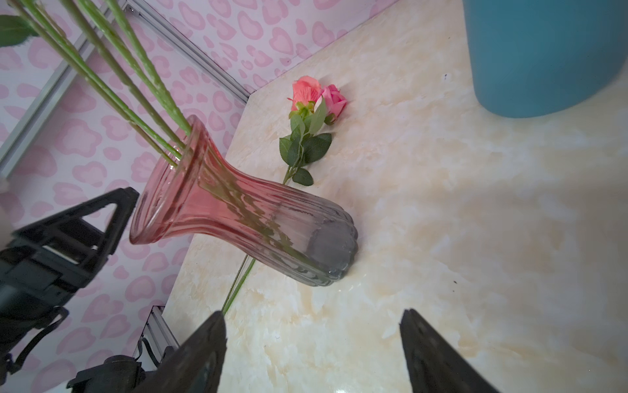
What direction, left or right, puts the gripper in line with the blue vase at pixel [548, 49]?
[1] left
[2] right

[2]

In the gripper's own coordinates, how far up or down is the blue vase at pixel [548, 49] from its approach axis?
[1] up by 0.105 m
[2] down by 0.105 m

[1]

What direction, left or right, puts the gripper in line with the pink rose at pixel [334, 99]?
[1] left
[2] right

[2]

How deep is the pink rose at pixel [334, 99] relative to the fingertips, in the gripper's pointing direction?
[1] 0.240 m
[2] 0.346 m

[2]

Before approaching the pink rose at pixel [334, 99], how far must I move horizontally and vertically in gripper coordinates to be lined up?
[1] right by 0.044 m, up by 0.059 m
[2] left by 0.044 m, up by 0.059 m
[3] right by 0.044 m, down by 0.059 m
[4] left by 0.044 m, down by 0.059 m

[1]

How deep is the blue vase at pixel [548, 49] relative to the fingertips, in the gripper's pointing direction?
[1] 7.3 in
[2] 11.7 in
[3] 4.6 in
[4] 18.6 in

[3]

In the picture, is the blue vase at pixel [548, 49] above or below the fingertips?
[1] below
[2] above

[2]

